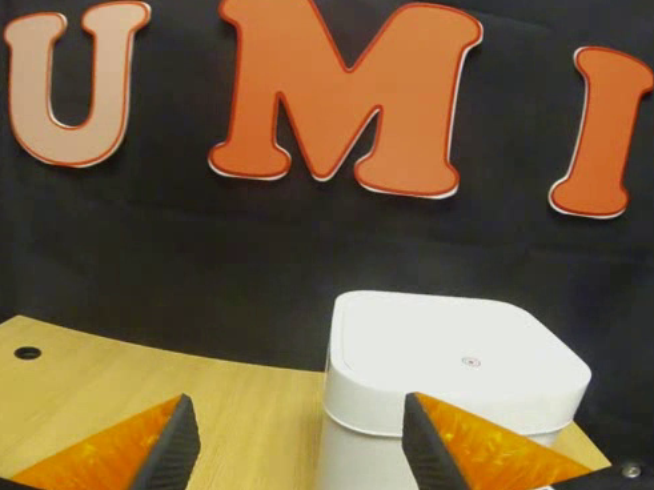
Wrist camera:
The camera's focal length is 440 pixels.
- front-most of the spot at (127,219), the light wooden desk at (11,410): The light wooden desk at (11,410).
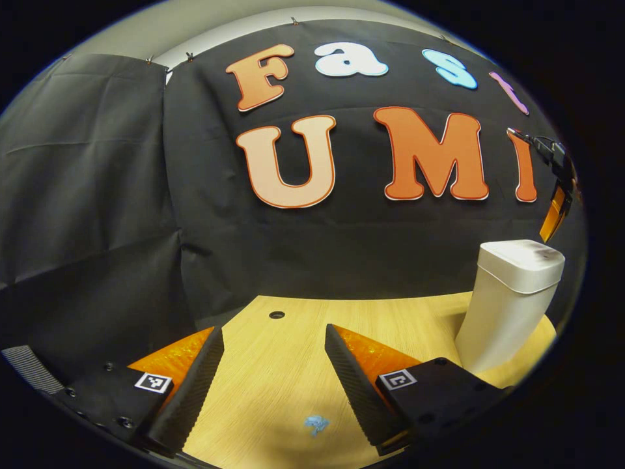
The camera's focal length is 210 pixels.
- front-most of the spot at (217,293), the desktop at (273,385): The desktop at (273,385).
